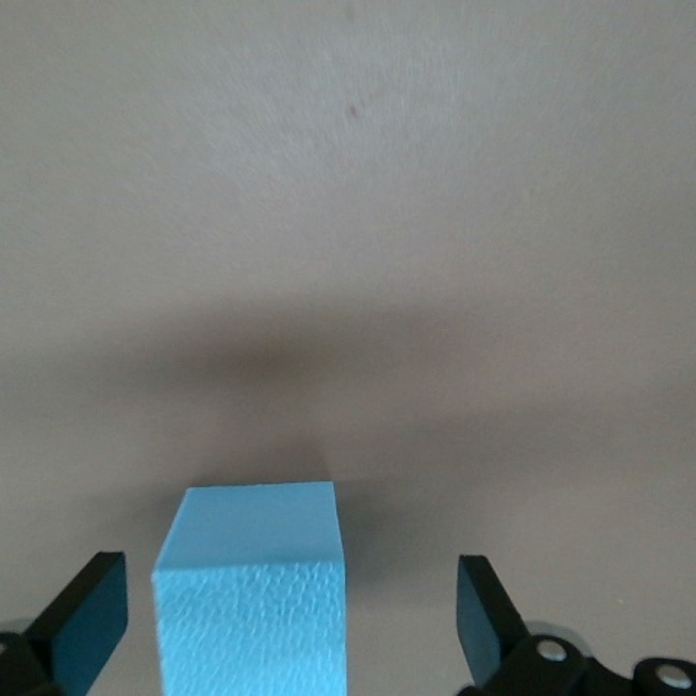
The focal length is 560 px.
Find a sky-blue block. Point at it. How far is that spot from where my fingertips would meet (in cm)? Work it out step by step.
Where the fingertips would meet: pixel (294, 566), depth ≈ 16.4 cm
Sky-blue block: pixel (248, 572), depth ≈ 15.1 cm
Ahead = object depth - fingertip depth = 15.1 - 16.4 = -1.3 cm
Right of the fingertips ≈ -1.1 cm
Down from the fingertips ≈ -0.3 cm
Straight-line distance = √(ahead² + right² + down²) = √((-1.3)² + (-1.1)² + (-0.3)²) = 1.7 cm
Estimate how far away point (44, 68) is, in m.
0.181
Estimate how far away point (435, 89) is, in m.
0.189
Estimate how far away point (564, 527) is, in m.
0.232
